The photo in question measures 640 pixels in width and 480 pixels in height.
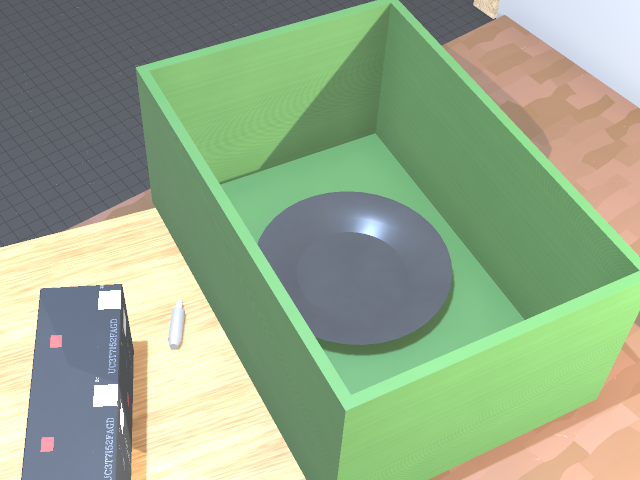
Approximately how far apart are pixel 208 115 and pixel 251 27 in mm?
1827

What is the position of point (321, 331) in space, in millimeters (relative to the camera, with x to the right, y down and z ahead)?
(1, 80, 849)

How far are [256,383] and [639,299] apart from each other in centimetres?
31.7

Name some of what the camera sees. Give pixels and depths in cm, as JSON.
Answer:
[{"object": "plug", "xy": [176, 325], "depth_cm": 85.5}]

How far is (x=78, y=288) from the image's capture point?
773mm

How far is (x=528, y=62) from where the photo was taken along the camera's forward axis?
1.141 m

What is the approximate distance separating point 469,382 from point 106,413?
26.1 cm

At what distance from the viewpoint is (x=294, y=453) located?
2.568ft

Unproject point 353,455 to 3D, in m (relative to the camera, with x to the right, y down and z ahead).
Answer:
(0.023, 0.151, 0.679)

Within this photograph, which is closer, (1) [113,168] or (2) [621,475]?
(2) [621,475]

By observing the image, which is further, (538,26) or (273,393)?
(538,26)

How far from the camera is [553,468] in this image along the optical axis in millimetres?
793

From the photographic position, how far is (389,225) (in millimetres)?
943

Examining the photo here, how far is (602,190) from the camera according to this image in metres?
1.007

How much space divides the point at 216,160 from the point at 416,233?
209mm

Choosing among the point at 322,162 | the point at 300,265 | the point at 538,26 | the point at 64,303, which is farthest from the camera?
the point at 538,26

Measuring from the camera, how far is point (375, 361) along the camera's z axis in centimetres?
85.1

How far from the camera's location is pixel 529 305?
2.861ft
